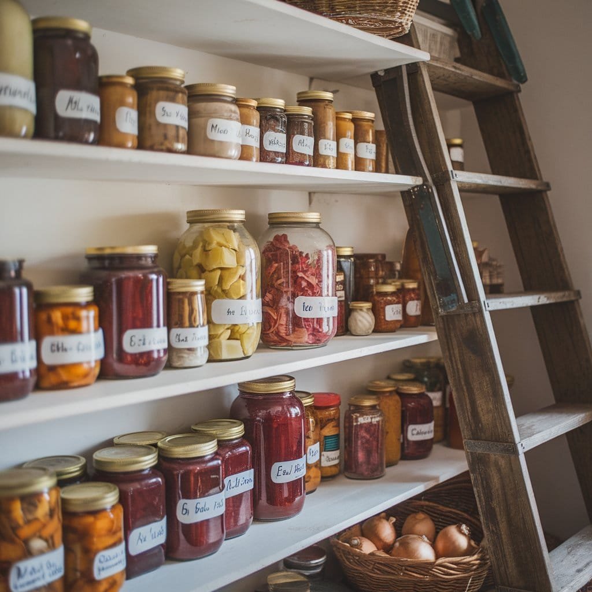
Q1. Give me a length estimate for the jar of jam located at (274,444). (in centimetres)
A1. It's about 22 centimeters long.

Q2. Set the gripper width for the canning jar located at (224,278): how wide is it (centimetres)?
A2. Close to 12 centimeters.

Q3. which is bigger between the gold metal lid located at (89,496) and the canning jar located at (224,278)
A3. The canning jar, at its longest.

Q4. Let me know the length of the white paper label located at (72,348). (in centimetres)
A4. I make the white paper label located at (72,348) about 8 centimeters.

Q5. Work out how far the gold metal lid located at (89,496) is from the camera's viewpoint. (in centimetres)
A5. It's roughly 128 centimeters from the lens.

